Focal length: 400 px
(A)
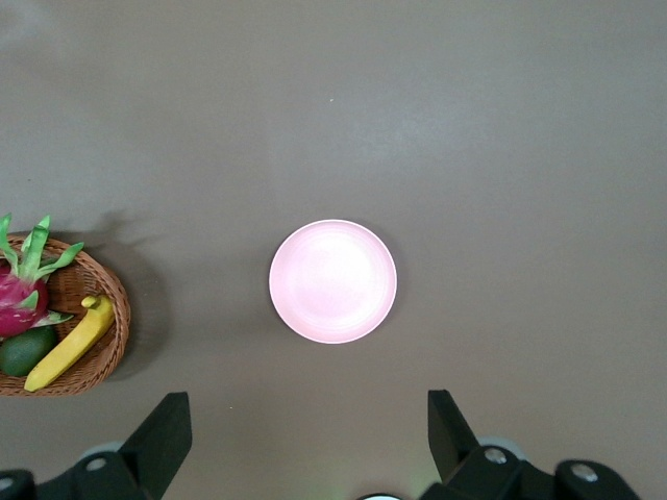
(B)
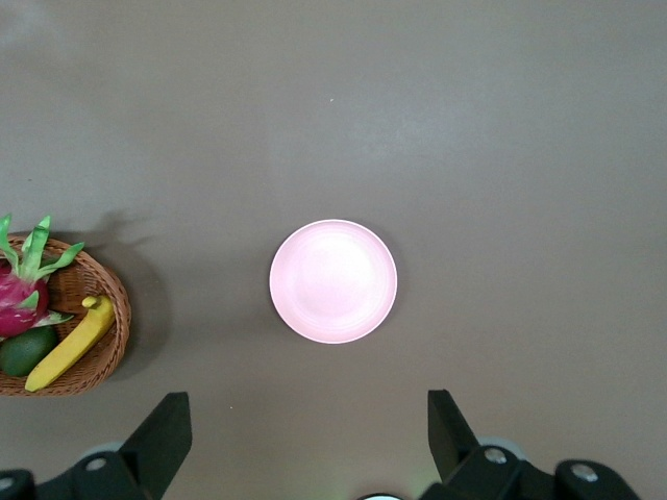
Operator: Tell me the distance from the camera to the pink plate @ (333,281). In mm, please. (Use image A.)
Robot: 639 mm or so.
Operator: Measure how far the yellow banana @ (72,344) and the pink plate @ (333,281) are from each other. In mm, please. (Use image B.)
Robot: approx 406 mm
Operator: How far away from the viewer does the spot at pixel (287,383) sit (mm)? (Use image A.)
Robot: 677 mm, roughly.
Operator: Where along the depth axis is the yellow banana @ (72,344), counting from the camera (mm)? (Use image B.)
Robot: Estimated at 601 mm.
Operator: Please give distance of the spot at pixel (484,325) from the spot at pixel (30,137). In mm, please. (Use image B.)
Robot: I'd say 772 mm.
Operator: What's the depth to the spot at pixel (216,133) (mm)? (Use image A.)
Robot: It's 610 mm away.
